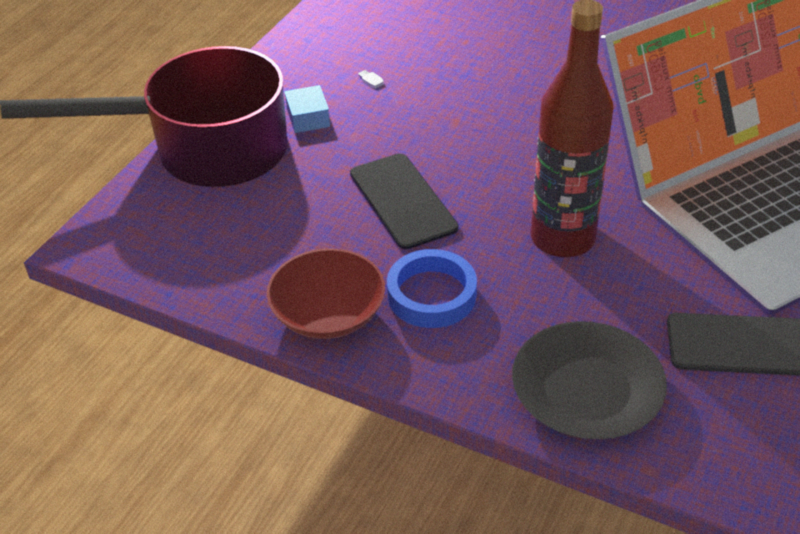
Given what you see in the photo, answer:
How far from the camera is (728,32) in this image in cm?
133.0

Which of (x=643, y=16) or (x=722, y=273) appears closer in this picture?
(x=722, y=273)

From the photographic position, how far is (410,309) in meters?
1.175

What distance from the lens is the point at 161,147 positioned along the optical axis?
136.3 centimetres

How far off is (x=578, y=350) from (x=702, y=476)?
0.601 feet

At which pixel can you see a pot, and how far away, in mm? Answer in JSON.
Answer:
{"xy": [200, 101], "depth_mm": 1462}

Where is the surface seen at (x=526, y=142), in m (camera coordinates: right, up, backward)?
(0.162, 0.160, -1.416)

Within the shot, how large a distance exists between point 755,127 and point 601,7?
389mm

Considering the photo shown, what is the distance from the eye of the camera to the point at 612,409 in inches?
43.18

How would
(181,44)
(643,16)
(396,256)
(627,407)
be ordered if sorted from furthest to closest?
(181,44)
(643,16)
(396,256)
(627,407)

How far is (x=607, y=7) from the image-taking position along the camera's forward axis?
1645 mm

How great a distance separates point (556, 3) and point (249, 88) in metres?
0.505

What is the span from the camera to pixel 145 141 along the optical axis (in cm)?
269.5

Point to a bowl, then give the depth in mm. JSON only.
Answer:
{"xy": [326, 293], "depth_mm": 1223}

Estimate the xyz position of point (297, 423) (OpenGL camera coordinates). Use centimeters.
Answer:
(-19.1, -29.2, -206.1)

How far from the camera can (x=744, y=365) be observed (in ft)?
3.703

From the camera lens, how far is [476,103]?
1.479 metres

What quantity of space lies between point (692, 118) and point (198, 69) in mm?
626

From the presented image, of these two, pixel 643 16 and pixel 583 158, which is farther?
pixel 643 16
